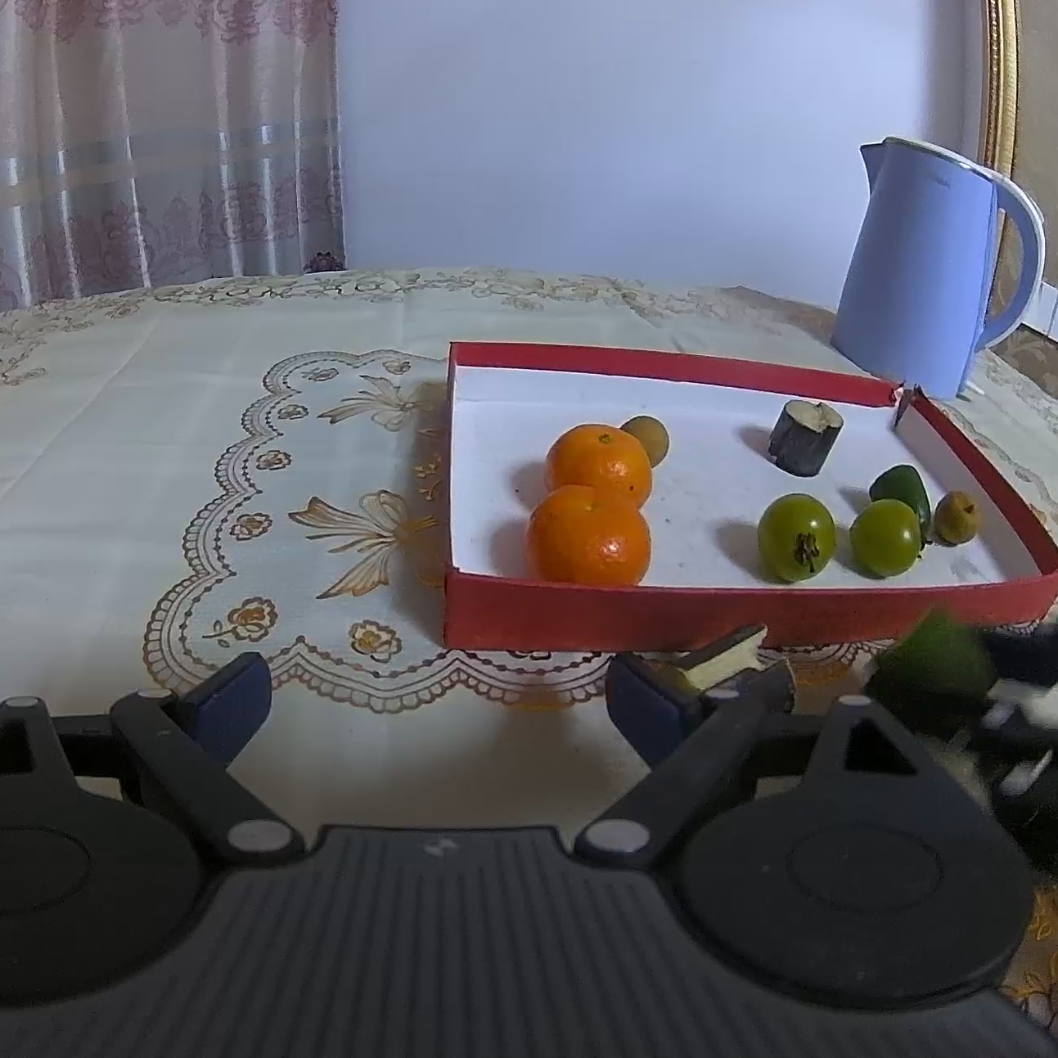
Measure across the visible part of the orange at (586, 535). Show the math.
Actual size ≈ 4.1 cm
Edge pixels: (528, 529), (649, 542)
Size in the image = sqrt((649 - 528)^2 + (542 - 529)^2) = 122 px
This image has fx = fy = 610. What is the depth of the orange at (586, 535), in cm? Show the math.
Distance = focal length * actual size / size in the image = 610 * 4.1 / 122 = 20.5 cm
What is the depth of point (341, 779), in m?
0.154
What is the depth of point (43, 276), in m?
0.673
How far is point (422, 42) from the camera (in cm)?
91.2
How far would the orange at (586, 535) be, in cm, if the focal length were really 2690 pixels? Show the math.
Distance = focal length * actual size / size in the image = 2690 * 4.1 / 122 = 90.4 cm
